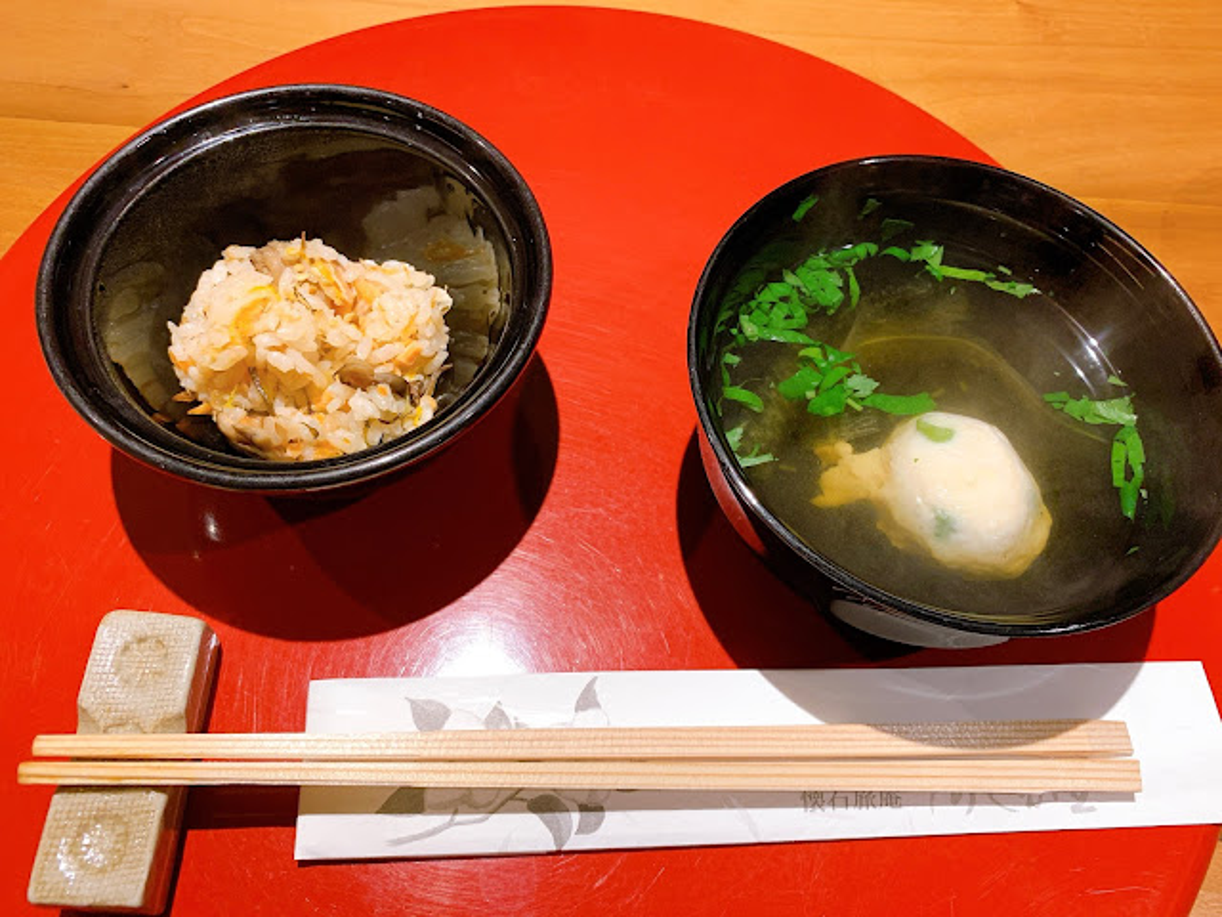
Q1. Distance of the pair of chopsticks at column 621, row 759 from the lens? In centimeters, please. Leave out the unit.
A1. 24.4

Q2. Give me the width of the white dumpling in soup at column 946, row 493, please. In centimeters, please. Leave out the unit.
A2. 3.3

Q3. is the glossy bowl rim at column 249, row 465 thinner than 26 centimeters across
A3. Yep.

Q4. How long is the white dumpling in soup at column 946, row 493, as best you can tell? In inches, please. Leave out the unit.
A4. 2.2

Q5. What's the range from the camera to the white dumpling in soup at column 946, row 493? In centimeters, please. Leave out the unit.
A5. 26.1

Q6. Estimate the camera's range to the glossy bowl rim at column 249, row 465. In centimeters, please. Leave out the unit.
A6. 23.4

